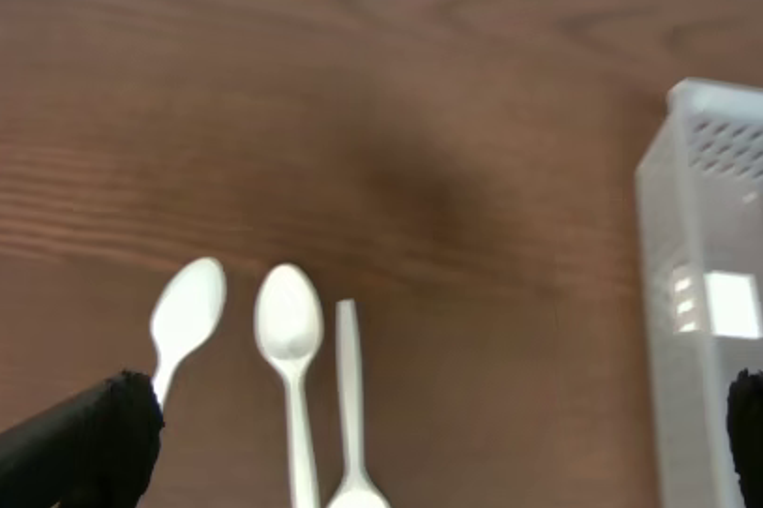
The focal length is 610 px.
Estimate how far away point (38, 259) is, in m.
0.371
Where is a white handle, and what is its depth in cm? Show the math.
Pixel: (347, 319)
Edge pixels: (344, 300), (357, 478)
Size in pixels = √((357 - 344)² + (478 - 300)²) = 178 px
Physical size ≈ 10.2 cm
Depth = focal length · physical size / size in pixels = 610 · 10.2 / 178 = 35.0 cm
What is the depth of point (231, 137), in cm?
43.1
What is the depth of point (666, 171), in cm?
40.5
